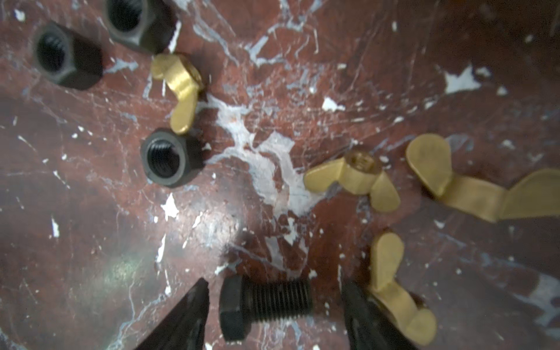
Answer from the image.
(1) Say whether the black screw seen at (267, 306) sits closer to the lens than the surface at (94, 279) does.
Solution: yes
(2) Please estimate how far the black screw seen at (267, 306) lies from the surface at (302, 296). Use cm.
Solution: 1.6cm
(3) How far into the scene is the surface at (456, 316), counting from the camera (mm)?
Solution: 90mm
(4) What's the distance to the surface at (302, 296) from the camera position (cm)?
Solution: 8.9cm
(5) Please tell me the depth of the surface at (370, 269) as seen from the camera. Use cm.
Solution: 9.3cm
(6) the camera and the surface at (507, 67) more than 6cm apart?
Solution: yes
